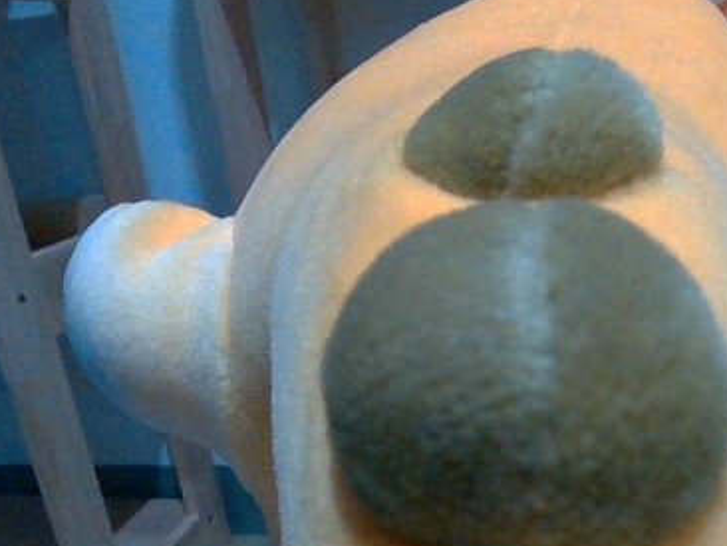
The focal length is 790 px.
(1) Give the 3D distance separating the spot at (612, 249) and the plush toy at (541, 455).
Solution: roughly 2.1cm
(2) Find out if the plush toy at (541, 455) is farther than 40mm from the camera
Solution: yep
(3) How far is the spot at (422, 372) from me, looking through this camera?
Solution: Approximately 6.5cm.
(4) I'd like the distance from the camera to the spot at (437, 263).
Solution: Around 7.1cm.
